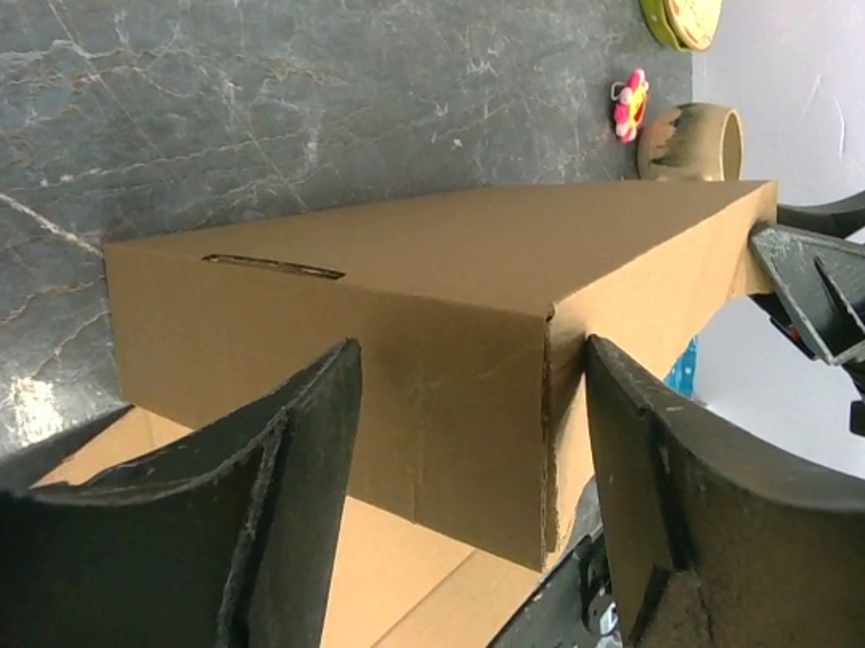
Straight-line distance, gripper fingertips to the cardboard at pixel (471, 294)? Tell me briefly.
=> Estimated at 0.019m.
